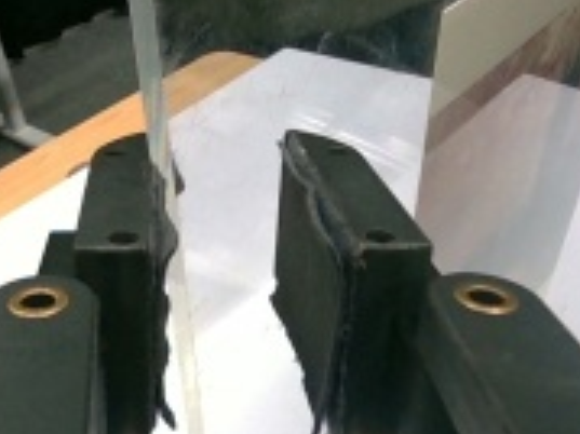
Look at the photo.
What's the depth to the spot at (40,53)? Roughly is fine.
~251 cm

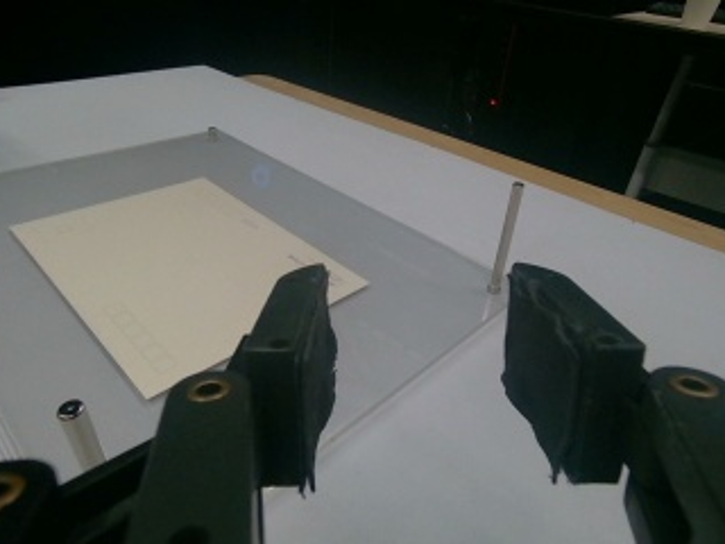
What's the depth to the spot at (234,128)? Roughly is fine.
~49 cm

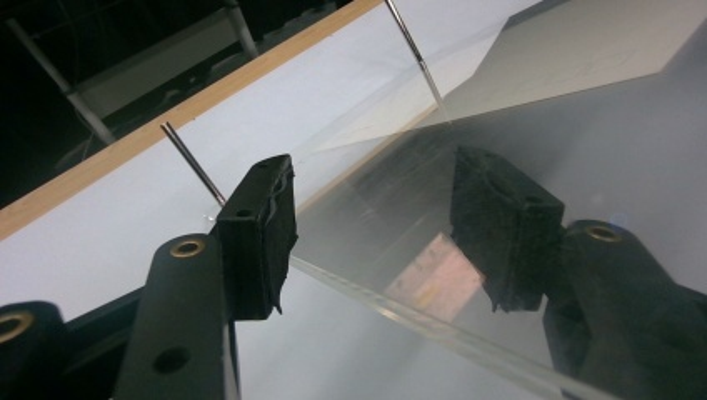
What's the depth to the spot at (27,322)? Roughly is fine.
~6 cm

